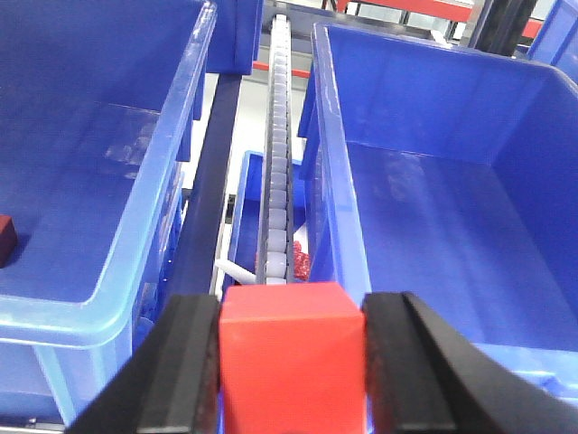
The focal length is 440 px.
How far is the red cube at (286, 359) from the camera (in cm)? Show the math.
Physical span ≈ 3.2 cm
Edges: (221, 361), (363, 357)
Apparent span = √((363 - 221)² + (361 - 357)²) = 142 px
Distance from the camera = focal length × physical span / apparent span = 440 × 3.2 / 142 = 9.9 cm
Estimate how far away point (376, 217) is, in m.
0.586
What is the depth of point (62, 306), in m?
0.226
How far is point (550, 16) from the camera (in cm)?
96.5
